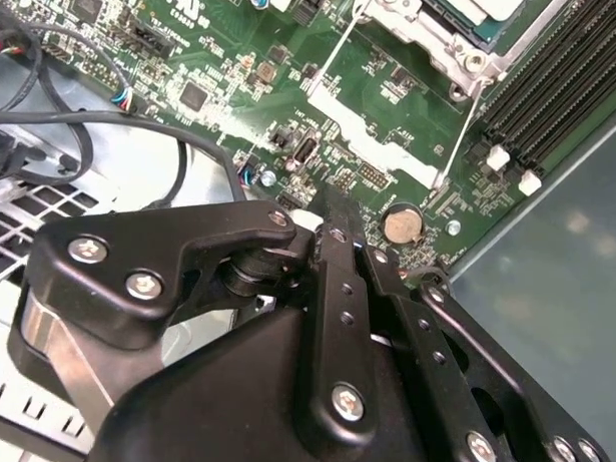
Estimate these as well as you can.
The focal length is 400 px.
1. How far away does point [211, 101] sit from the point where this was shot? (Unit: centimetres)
19.3
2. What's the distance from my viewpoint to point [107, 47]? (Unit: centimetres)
18.5
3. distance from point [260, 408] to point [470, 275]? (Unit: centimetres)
18.0
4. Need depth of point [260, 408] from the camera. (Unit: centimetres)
6.4
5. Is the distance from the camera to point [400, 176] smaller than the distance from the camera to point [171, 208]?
no
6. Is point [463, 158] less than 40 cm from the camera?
yes
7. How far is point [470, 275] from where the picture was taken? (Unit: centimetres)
21.6
